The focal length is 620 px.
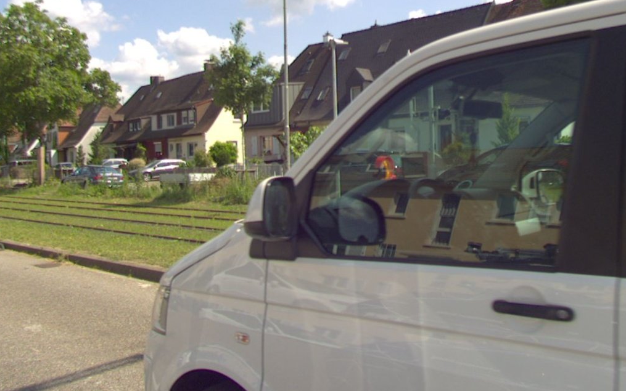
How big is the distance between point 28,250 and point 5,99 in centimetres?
3144

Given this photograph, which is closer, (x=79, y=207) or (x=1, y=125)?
(x=79, y=207)

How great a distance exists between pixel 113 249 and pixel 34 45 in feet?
97.2

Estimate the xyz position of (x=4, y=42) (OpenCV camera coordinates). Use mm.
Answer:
(-17427, -8401, 34403)

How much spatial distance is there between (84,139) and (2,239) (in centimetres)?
6233

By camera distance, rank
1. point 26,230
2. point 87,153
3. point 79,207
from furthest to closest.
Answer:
point 87,153 > point 79,207 > point 26,230

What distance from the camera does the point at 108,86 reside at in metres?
37.5

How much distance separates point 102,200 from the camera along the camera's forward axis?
2680 centimetres

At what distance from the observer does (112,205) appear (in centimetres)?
2454

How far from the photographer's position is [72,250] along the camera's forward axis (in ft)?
34.5

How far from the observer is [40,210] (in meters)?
23.0

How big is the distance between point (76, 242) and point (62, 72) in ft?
88.7

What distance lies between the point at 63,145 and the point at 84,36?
139 ft

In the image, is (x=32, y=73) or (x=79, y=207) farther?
(x=32, y=73)

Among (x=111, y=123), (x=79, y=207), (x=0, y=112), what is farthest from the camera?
(x=111, y=123)

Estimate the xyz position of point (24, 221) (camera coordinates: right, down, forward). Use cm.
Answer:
(-820, 71, 1763)

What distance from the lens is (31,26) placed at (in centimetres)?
3513

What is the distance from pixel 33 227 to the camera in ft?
52.0

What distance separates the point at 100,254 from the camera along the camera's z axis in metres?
9.58

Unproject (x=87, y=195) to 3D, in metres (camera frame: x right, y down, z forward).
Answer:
(-10.74, -0.03, 29.43)

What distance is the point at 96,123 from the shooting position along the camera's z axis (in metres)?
71.4

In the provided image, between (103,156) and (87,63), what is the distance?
69.5 feet

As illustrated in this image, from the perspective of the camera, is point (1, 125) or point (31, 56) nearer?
point (31, 56)
